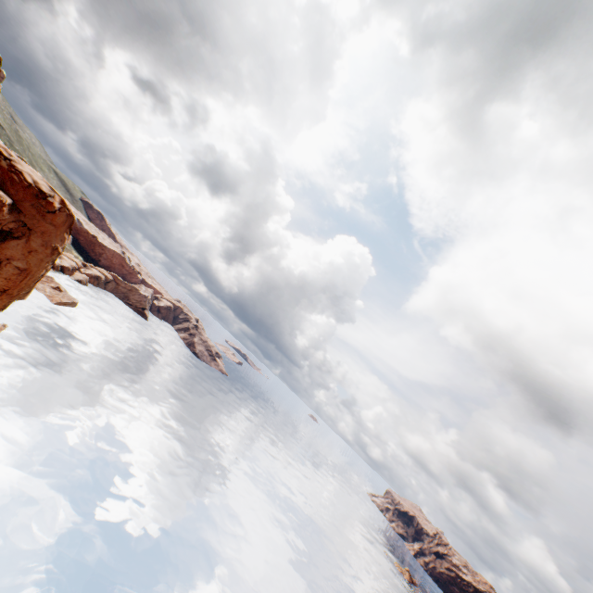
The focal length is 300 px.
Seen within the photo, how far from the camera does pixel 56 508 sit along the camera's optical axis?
1094 inches

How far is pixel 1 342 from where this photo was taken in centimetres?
4119

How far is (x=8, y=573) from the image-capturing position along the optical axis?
21281mm

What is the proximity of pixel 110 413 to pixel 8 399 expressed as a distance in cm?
1506

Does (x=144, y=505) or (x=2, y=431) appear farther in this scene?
(x=144, y=505)

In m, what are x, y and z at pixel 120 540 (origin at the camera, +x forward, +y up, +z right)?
(30.09, -24.78, -17.82)

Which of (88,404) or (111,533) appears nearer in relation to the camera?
(111,533)

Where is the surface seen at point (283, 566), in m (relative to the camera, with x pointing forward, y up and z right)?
(48.62, -44.29, -2.05)

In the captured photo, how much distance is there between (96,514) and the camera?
30422 mm

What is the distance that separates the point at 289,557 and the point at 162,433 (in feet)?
103

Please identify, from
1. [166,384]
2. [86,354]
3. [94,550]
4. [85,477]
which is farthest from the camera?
[166,384]

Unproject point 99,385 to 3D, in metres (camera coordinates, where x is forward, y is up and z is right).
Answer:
(51.25, -15.46, -34.03)

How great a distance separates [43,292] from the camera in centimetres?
6488

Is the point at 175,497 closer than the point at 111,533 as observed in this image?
No

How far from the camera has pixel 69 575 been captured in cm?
2402

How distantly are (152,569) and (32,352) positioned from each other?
3486 cm

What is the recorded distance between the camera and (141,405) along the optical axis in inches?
2240

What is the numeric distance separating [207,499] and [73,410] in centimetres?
2451

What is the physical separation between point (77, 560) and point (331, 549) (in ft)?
206

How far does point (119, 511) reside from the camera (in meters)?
32.8

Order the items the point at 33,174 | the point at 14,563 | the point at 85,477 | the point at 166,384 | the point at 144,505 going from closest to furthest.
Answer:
the point at 14,563 → the point at 85,477 → the point at 144,505 → the point at 33,174 → the point at 166,384

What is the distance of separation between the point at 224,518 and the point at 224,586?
39.4ft

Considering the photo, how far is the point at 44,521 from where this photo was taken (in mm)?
26094
